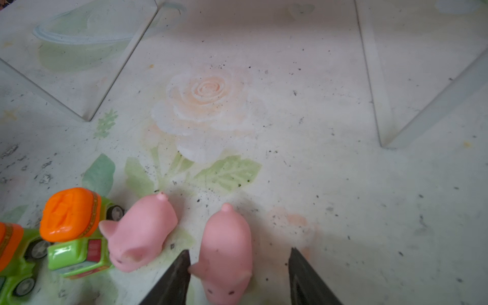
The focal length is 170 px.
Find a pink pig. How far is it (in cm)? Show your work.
Position in the image: (136, 235)
Endpoints: (128, 210), (155, 257)
Size in the image = √((155 - 128)² + (257 - 210)²) = 54 px
True size ≈ 3.3 cm
Depth = focal length × true size / size in the image = 170 × 3.3 / 54 = 10.4 cm
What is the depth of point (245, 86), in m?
0.17
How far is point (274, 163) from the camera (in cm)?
13.6
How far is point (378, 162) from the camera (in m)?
0.13
